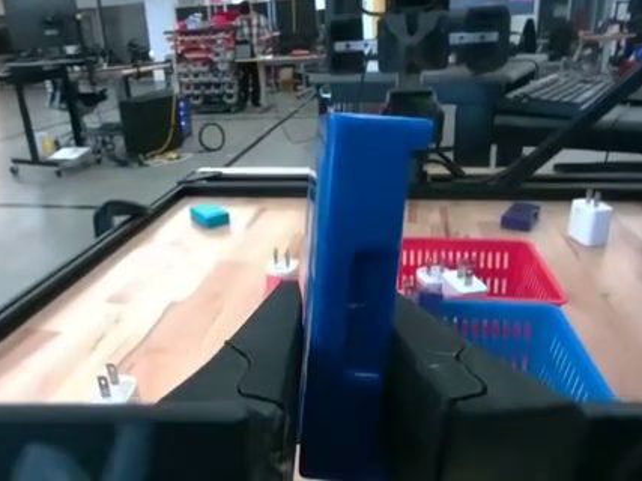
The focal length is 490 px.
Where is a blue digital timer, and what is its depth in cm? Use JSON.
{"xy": [361, 254], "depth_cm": 7.5}
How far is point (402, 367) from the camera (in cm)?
7.3
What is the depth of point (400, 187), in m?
0.073
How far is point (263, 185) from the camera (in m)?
0.794
